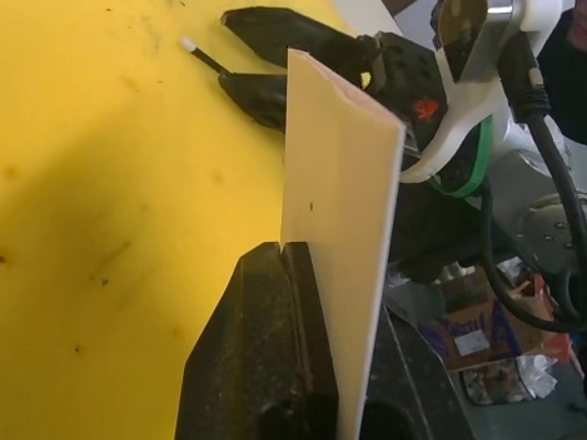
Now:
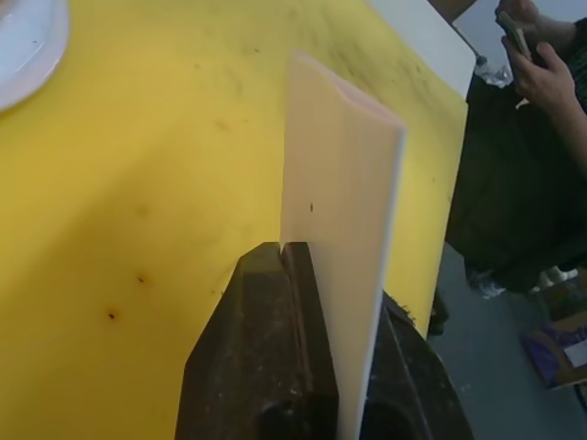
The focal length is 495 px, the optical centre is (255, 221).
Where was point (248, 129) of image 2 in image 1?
[161, 91]
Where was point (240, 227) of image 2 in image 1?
[136, 202]
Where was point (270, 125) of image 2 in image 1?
[188, 90]
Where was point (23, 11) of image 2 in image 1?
out of view
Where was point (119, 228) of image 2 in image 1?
out of view
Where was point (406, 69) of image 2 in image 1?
hidden
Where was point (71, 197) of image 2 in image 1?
out of view
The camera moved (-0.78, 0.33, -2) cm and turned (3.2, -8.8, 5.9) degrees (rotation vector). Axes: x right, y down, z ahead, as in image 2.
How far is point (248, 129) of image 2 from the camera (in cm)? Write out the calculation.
Match in image 1: (161, 91)
Lens distortion: small
Without the rotation = (161, 91) rotated by (-3.2, 8.8, -5.9) degrees = (228, 128)
Disparity in x = 228 - 248 = -20 px
Pixels from centre = 228 - 255 = -27 px
Depth = (focal length * move right - pixels from centre * move ahead) / disparity = (495 * (-0.78) - (-27) * (-2)) / (-20) = (-386.1 - 54) / (-20) = -440.1 / (-20) = 22.0 cm
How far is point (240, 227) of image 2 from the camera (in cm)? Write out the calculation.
Match in image 1: (136, 202)
Lens distortion: small
Without the rotation = (136, 202) rotated by (-3.2, 8.8, -5.9) degrees = (214, 238)
Disparity in x = 214 - 240 = -26 px
Pixels from centre = 214 - 255 = -41 px
Depth = (focal length * move right - pixels from centre * move ahead) / disparity = (495 * (-0.78) - (-41) * (-2)) / (-26) = (-386.1 - 82) / (-26) = -468.1 / (-26) = 18.0 cm
